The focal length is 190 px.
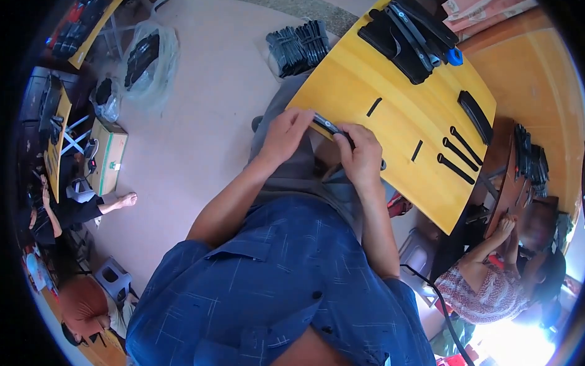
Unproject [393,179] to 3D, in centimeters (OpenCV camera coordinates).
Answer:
(23.8, -0.9, 40.6)

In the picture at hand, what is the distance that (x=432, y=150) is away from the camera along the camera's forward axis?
394 mm

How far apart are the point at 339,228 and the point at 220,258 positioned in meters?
0.23

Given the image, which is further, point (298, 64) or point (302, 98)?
point (298, 64)

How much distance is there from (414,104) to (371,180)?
0.837ft

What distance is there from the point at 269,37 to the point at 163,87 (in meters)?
0.63

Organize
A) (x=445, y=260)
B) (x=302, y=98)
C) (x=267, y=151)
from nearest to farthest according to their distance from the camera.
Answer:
1. (x=267, y=151)
2. (x=302, y=98)
3. (x=445, y=260)

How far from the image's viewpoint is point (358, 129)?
1.081 feet

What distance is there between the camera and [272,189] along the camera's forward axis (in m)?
0.52

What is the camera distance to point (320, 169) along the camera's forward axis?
2.957 feet

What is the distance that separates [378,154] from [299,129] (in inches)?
6.00

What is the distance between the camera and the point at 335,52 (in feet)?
1.17

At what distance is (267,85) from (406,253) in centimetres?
120.6

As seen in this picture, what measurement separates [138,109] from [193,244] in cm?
97.5

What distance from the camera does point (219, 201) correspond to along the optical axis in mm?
341

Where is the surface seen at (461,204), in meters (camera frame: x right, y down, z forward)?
(0.514, 0.066, 0.414)

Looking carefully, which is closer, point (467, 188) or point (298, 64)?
point (467, 188)

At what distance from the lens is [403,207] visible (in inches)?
35.85

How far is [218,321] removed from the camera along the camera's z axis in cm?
13.9

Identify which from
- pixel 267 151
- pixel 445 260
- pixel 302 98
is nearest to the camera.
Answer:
pixel 267 151

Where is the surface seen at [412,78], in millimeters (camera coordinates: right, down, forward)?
(291, -262, 353)

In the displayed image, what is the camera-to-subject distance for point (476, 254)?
0.43m
